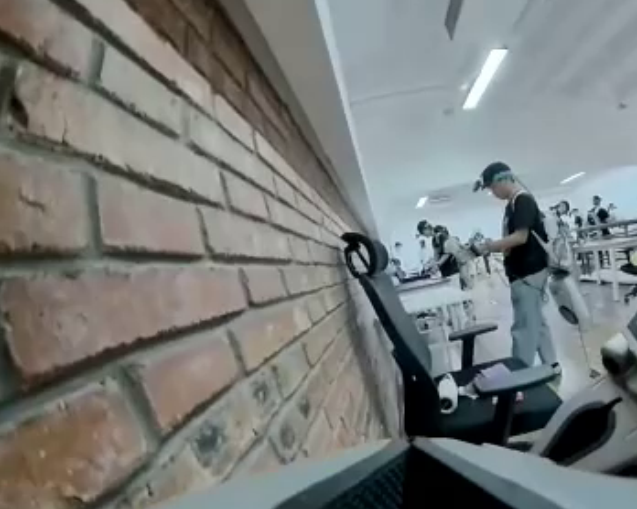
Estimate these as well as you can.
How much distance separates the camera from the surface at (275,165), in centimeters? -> 56.4 cm
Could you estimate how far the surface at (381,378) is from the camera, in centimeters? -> 116.1 cm
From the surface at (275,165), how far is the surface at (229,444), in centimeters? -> 48.6 cm
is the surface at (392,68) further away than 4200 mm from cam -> No
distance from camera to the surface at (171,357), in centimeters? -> 19.2 cm
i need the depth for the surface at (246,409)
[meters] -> 0.247 m
